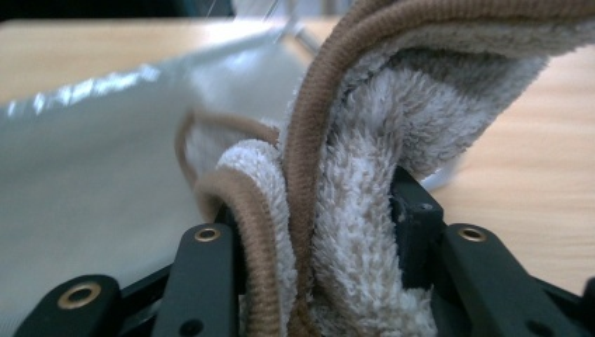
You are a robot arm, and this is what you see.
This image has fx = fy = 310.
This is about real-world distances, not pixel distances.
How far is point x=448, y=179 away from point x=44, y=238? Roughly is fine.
Around 28 cm, point to point.
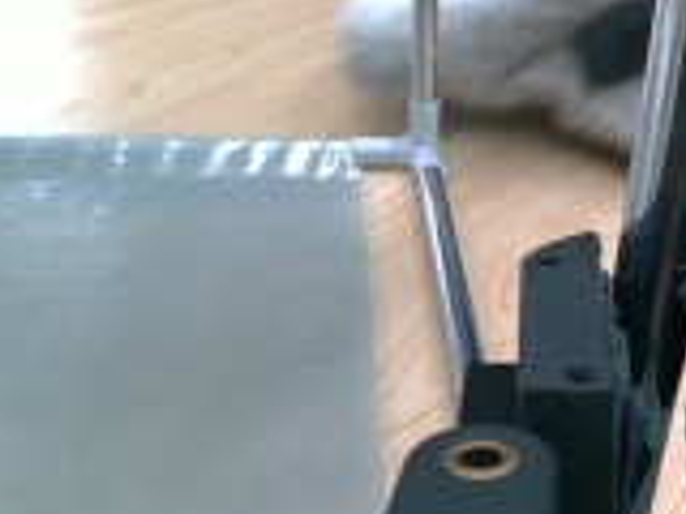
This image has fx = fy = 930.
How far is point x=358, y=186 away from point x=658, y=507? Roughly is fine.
Around 19 cm, point to point.
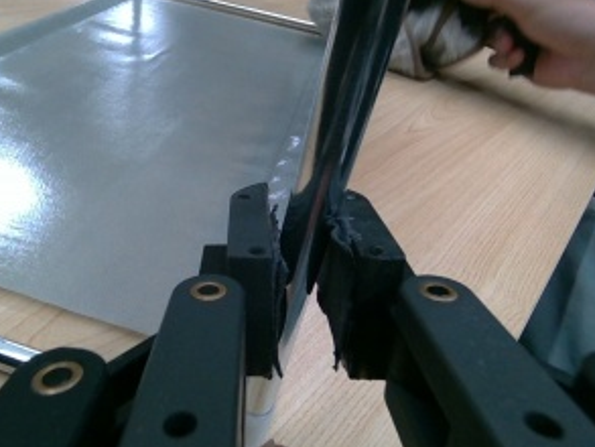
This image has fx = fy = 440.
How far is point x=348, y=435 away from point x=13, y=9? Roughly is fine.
Around 47 cm, point to point.
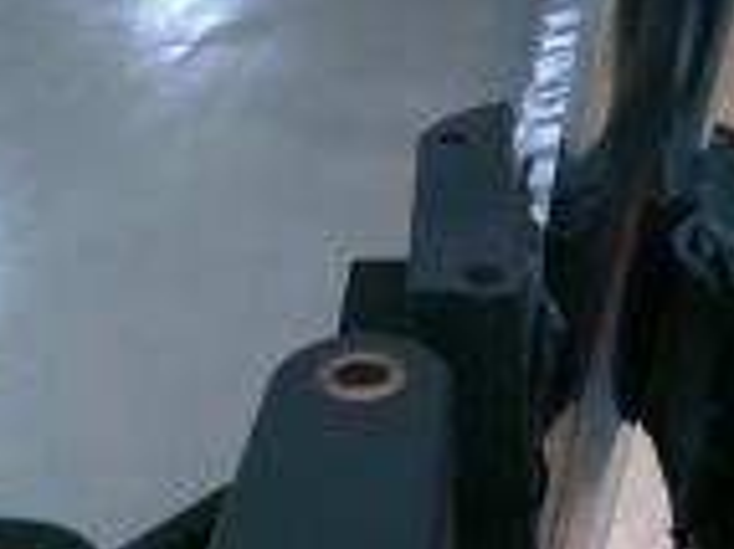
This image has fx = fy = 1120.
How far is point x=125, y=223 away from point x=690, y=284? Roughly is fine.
Around 18 cm, point to point.
